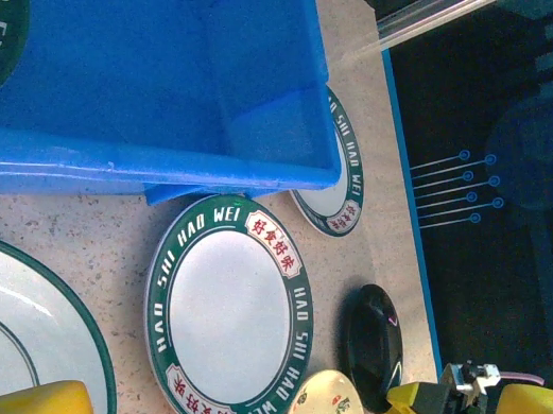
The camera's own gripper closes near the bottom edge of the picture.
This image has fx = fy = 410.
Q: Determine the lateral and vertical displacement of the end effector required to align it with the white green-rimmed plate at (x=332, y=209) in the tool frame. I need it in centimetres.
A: The gripper should go 4.5 cm right and 9.7 cm down.
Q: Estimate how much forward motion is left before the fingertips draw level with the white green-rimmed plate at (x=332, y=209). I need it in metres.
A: Around 0.379 m forward.
